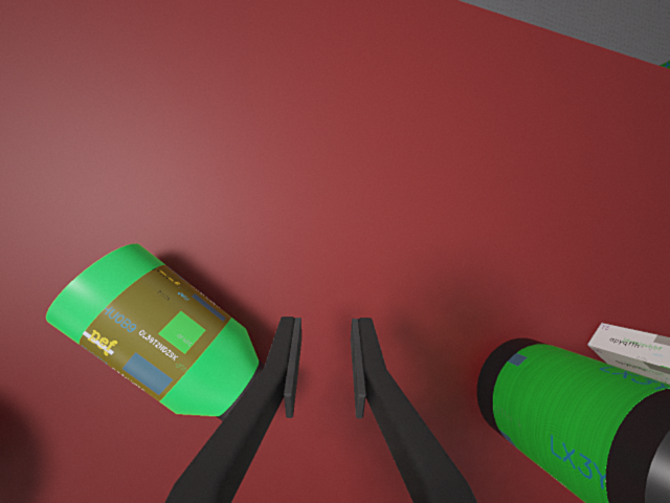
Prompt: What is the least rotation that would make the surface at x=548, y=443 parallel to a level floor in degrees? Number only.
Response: 90

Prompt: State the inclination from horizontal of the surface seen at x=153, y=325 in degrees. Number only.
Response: 18

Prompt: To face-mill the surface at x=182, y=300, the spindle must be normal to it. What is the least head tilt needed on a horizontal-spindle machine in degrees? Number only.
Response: 32

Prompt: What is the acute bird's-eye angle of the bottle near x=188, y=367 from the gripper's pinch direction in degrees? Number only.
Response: 40

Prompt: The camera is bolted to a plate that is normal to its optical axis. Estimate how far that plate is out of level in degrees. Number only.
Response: 11

